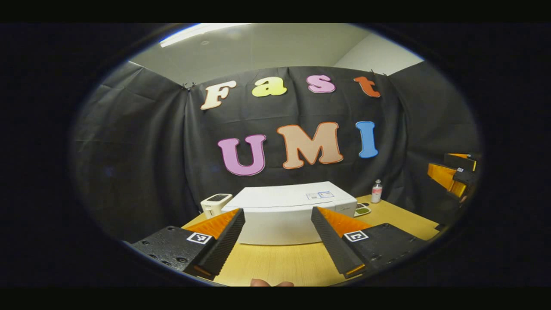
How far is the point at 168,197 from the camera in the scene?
2.120 ft

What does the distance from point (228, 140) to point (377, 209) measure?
977mm

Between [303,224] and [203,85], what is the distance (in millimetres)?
1169

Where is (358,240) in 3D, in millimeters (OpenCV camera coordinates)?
(53, 60, 62)

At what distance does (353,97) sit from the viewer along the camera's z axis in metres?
0.730

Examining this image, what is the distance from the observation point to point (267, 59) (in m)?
1.121

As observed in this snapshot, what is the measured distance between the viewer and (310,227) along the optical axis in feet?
1.211

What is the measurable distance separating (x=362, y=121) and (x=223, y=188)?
3.236 feet

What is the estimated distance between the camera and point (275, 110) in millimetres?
790

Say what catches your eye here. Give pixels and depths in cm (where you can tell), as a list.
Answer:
- wooden table (280,262): 29.2 cm
- tray (362,210)
- white microwave (280,211)

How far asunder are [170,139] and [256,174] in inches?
25.78

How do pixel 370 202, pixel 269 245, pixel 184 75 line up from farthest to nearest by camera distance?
1. pixel 184 75
2. pixel 370 202
3. pixel 269 245

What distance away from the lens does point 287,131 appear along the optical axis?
774 mm

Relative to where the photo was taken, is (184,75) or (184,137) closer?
(184,137)

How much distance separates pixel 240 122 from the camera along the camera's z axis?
0.789m

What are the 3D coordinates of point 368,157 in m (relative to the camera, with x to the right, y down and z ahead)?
(0.563, -0.007, 0.702)

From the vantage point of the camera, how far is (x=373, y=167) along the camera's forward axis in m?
0.691

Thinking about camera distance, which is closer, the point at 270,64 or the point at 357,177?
the point at 357,177
